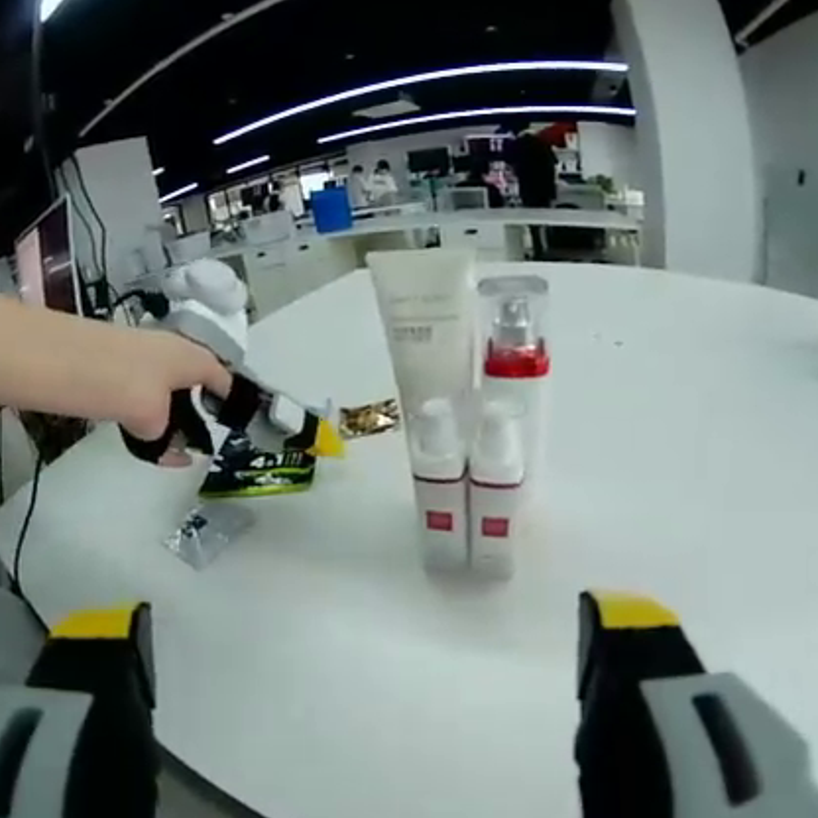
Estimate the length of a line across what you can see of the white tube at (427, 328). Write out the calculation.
True size: about 4.8 cm
Edges: (386, 333), (472, 323)
Apparent size = sqrt((472 - 386)^2 + (333 - 323)^2) = 87 px
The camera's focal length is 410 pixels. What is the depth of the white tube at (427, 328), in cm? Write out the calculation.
Distance from the camera = focal length * true size / apparent size = 410 * 4.8 / 87 = 22.6 cm
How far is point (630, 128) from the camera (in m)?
3.63
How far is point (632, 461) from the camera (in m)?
0.29
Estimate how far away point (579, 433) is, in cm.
34.2
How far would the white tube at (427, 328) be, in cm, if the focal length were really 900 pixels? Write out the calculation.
Distance from the camera = focal length * true size / apparent size = 900 * 4.8 / 87 = 49.7 cm
